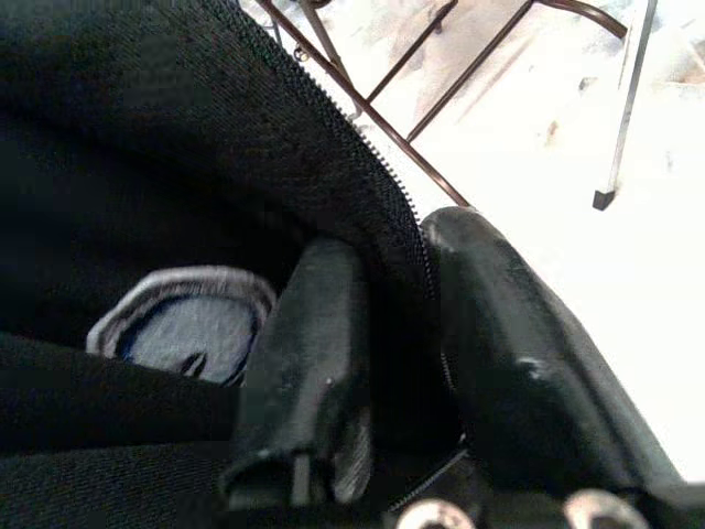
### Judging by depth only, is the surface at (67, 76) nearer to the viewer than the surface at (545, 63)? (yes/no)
yes

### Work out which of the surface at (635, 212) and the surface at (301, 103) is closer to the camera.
The surface at (301, 103) is the nearer one.

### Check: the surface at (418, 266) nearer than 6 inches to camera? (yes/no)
yes

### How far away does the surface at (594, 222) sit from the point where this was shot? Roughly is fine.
Roughly 31 inches from the viewpoint.

